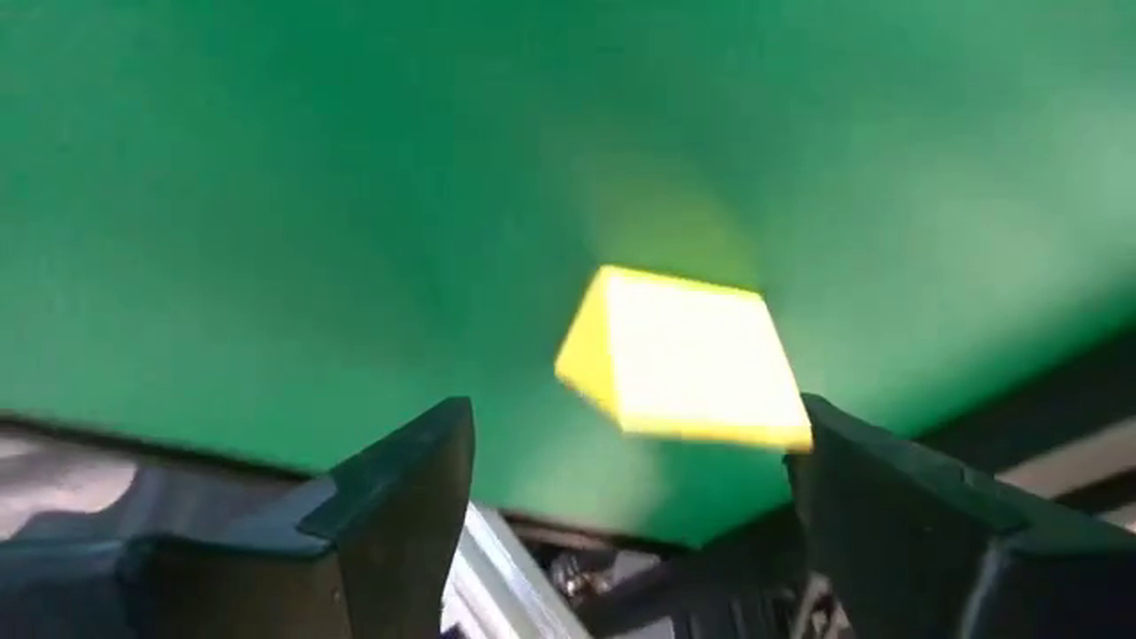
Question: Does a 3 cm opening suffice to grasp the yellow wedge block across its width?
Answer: No

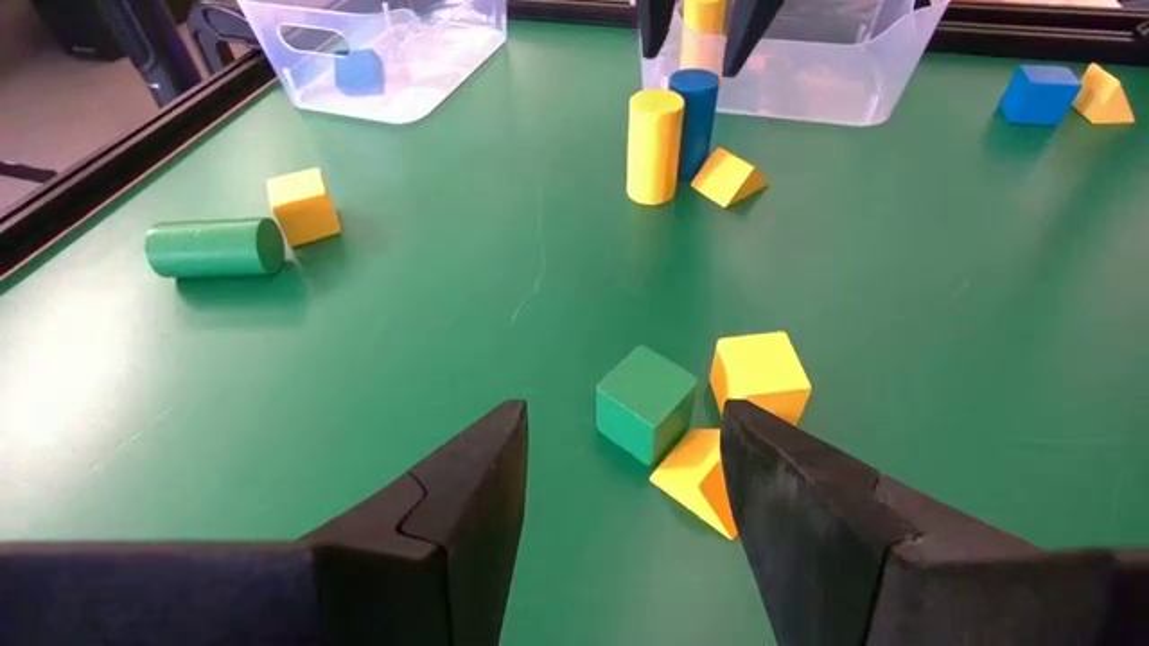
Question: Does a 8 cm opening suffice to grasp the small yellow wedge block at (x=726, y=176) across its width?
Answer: Yes

